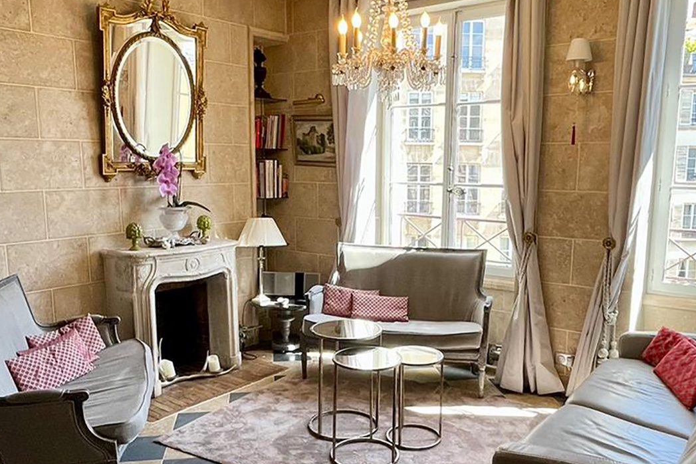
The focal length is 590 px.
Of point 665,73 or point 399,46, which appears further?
point 665,73

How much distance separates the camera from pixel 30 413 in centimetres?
247

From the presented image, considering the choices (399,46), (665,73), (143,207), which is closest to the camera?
(399,46)

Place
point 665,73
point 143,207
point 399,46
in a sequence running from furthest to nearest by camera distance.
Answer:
point 143,207 > point 665,73 > point 399,46

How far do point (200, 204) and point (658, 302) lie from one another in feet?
10.9

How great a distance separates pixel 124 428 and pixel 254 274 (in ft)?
8.33

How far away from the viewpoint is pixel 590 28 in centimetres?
375

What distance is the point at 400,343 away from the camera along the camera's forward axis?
12.9ft

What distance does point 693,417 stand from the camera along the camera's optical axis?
8.72ft

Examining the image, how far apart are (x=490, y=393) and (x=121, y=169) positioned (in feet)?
9.71

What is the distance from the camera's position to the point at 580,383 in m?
3.81

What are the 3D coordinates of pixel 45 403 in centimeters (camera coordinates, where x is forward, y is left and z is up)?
(245, 126, -72)

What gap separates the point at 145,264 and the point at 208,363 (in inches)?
37.2

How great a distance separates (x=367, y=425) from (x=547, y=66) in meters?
2.61

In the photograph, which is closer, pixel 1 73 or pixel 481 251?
pixel 1 73

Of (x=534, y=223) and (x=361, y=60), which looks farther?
(x=534, y=223)

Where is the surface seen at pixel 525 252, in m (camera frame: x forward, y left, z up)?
(4.04, -1.22, -0.15)

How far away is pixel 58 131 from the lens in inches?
148

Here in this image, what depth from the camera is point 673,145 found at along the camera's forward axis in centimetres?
364

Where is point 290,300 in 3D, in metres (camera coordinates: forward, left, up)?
(4.97, 0.49, -0.59)

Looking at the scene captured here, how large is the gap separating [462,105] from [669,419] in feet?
8.67

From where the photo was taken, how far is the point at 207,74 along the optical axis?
4593mm

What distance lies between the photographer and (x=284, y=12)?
516 centimetres
